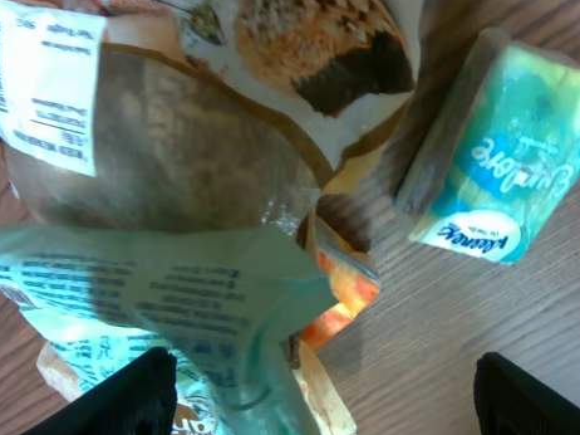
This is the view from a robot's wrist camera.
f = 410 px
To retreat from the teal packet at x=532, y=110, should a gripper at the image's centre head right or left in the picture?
left
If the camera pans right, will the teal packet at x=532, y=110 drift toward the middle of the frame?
yes
